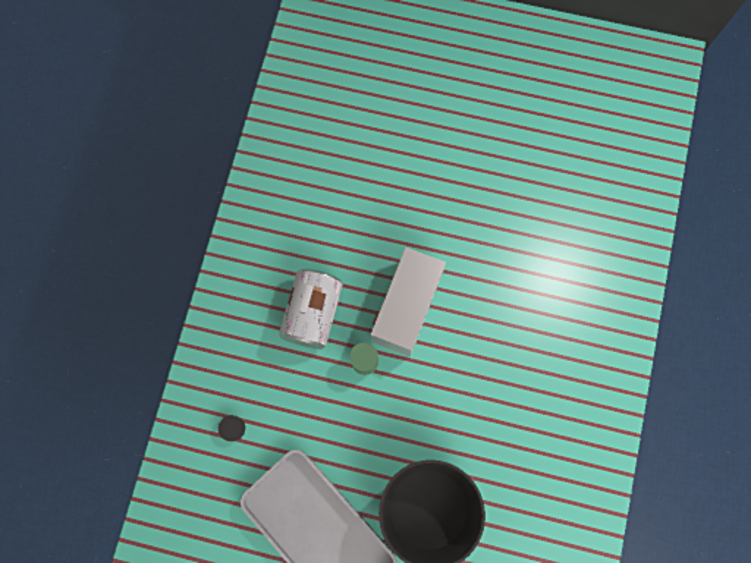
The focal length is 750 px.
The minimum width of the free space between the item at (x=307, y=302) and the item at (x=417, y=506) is 21.6 cm.
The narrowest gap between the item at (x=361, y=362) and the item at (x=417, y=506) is 14.9 cm.
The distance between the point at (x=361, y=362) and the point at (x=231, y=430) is 22.6 cm.
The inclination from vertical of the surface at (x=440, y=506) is 90°.
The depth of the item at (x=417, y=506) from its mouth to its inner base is 8.9 cm.
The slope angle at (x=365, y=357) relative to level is 0°.
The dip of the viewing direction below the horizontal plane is 77°.
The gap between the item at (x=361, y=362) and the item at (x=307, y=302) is 4.1 cm.
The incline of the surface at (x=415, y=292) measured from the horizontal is 0°.
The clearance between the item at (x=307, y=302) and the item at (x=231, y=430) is 13.6 cm.
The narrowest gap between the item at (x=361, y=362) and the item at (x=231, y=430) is 18.7 cm.
